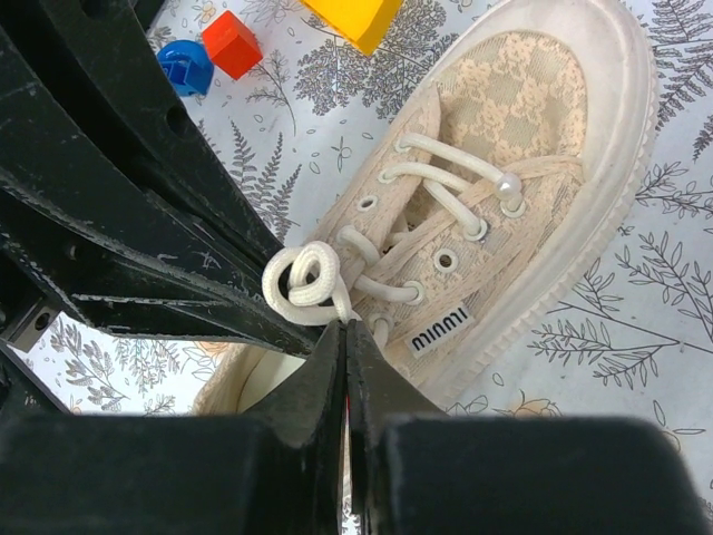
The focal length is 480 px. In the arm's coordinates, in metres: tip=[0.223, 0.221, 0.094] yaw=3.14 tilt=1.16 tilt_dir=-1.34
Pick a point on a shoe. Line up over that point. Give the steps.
Shoe: pixel (468, 225)
Spot straight below the gripper: (438, 350)
Error right in the image: about 0.033 m
Error up in the image: about 0.038 m
Image right, in the arm's axes = (cos(yaw), sin(yaw)) = (cos(3.14), sin(3.14)) = (-1.000, 0.002)
Image up, in the arm's axes = (-sin(yaw), cos(yaw)) = (-0.002, -1.000)
Move = error right * image right + error up * image up = 0.033 * (-1.000, 0.002) + 0.038 * (-0.002, -1.000) = (-0.033, -0.038) m
Target = tip + move = (0.223, 0.221) + (-0.033, -0.038) = (0.190, 0.183) m
Distance to move = sqrt((-0.033)^2 + (-0.038)^2) = 0.050 m
Already lined up (within 0.02 m)? 0.050 >= 0.02, so no
